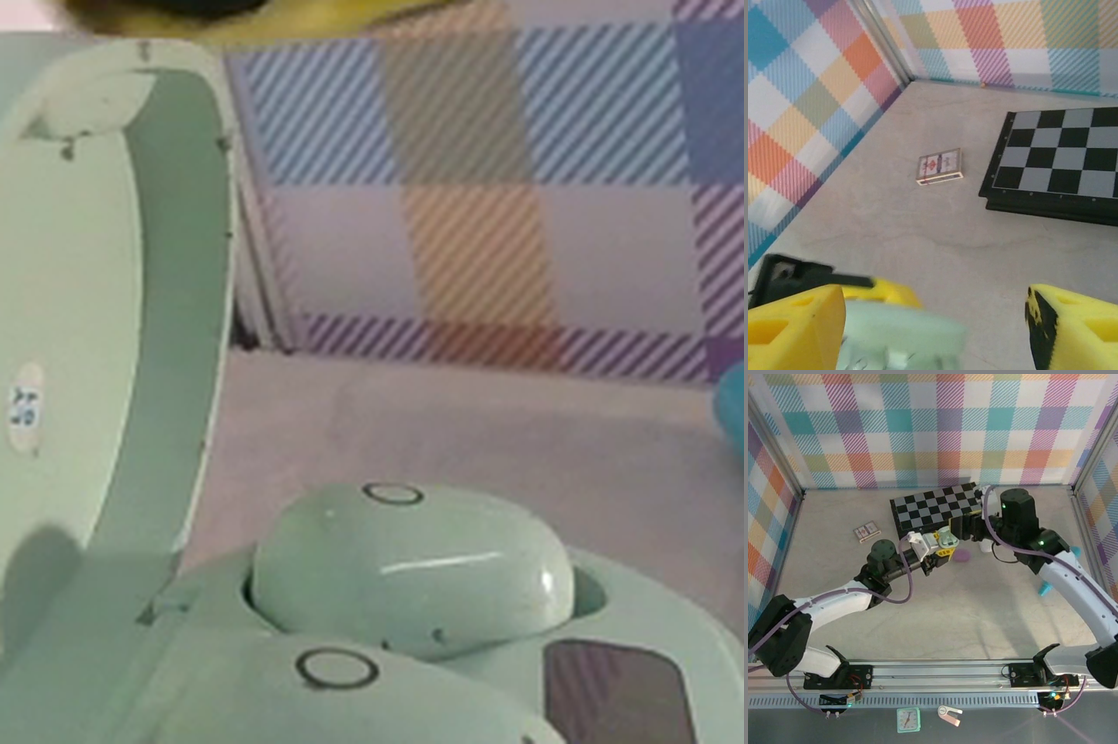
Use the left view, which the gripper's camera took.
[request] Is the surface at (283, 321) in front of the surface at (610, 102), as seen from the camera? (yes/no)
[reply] no
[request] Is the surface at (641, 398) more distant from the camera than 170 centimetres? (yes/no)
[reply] no
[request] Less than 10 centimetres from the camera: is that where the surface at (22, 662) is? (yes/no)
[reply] yes
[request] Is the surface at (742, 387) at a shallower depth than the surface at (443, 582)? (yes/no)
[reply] no
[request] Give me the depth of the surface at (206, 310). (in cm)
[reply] Maybe 9.8 centimetres.
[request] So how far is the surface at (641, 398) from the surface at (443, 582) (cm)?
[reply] ~60.7 centimetres
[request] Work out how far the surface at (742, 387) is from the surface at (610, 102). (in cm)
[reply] Just about 19.6 centimetres.
